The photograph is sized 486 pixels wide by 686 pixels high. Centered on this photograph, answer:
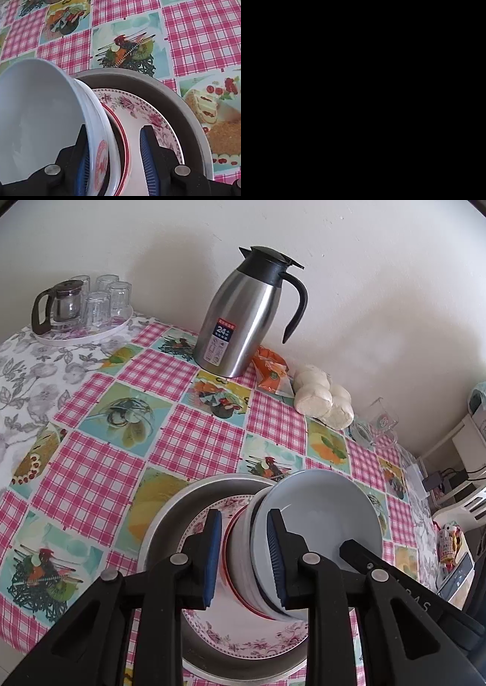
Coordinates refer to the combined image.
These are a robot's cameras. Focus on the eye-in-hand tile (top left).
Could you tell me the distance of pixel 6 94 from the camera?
0.479ft

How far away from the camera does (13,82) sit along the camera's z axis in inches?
5.62

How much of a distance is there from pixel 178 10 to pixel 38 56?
0.271 m

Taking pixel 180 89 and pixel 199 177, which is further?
pixel 180 89

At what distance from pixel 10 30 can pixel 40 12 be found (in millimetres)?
102

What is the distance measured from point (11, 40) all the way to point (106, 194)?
450 mm

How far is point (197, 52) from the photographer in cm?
25.6

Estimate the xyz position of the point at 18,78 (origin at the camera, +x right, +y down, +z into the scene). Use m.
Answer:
(-0.076, -0.013, 0.141)

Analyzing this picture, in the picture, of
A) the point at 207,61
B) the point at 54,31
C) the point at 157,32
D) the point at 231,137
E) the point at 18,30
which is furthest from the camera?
the point at 18,30

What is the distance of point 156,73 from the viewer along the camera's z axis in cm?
26.9

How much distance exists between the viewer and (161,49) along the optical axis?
27.9 cm

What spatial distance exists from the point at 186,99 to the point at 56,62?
229mm

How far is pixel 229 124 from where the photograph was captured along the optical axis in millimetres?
212

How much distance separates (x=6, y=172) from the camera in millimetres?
144

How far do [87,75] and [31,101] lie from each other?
91mm

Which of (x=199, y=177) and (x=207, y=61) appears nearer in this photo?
(x=199, y=177)

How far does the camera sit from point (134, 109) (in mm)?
212

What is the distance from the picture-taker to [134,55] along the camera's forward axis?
0.955ft

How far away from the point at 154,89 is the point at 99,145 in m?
0.108

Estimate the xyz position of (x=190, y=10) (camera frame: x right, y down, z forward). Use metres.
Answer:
(0.106, -0.129, 0.280)

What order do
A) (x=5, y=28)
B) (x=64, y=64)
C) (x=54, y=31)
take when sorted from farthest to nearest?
(x=5, y=28) > (x=54, y=31) > (x=64, y=64)

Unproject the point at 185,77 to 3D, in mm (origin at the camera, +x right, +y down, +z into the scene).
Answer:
(81, -25, 251)

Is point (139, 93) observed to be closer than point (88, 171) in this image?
No
